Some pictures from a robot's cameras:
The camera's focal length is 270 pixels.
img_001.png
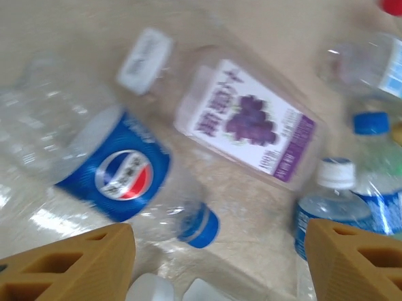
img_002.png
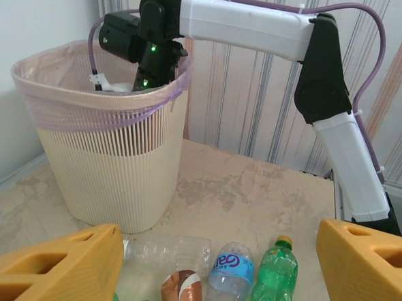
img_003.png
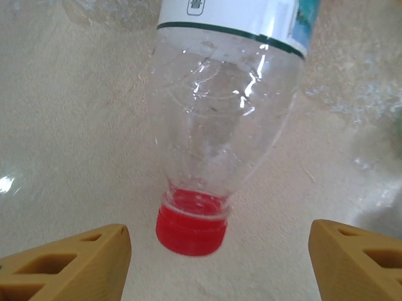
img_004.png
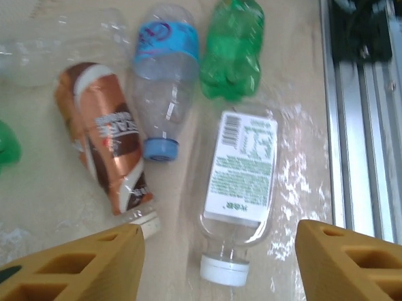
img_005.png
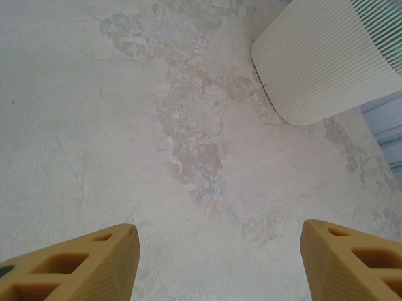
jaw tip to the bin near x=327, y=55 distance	15.1 inches.
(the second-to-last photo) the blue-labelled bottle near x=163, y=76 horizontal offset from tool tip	2.1 inches left.
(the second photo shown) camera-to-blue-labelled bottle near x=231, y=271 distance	16.4 inches.
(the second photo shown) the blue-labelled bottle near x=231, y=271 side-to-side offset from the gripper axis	0.9 inches right.
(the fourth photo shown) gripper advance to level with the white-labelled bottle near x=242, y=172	5.0 inches.
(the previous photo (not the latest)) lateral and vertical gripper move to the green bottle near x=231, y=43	0.5 inches right, 1.6 inches up.
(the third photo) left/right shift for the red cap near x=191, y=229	0.4 inches left.
